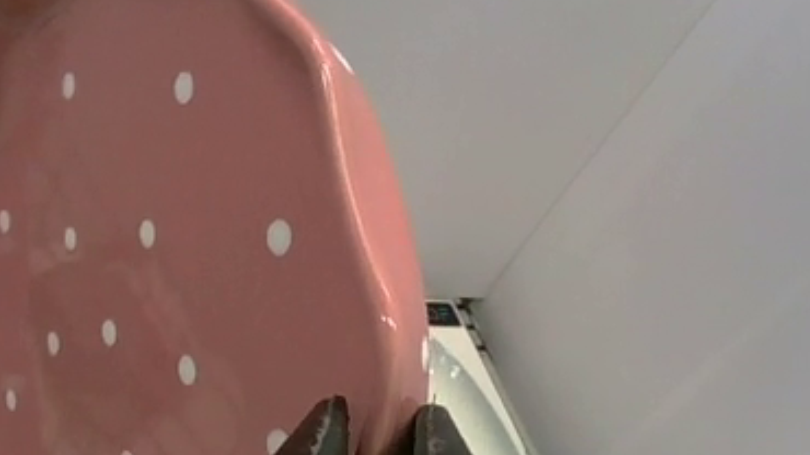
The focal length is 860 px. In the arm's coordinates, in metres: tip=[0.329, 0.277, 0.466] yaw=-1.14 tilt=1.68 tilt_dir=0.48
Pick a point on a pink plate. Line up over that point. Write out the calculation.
Pink plate: at (233, 259)
Spot straight below the gripper: (380, 423)
Gap right in the picture ≈ -0.030 m
Gap up in the picture ≈ 0.039 m
Picture right, in the arm's axes = (cos(yaw), sin(yaw)) = (cos(-1.14), sin(-1.14)) = (0.418, -0.909)
Picture up, in the arm's axes = (-sin(yaw), cos(yaw)) = (0.909, 0.418)
Move = gap right · picture right + gap up · picture up = -0.030 · (0.418, -0.909) + 0.039 · (0.909, 0.418) = (0.023, 0.044) m
Goal = tip + move = (0.329, 0.277) + (0.023, 0.044) = (0.352, 0.321) m
Length of the move = √(0.023² + 0.044²) = 0.050 m
Already lined up (within 0.02 m)? 0.050 ≥ 0.02, so no
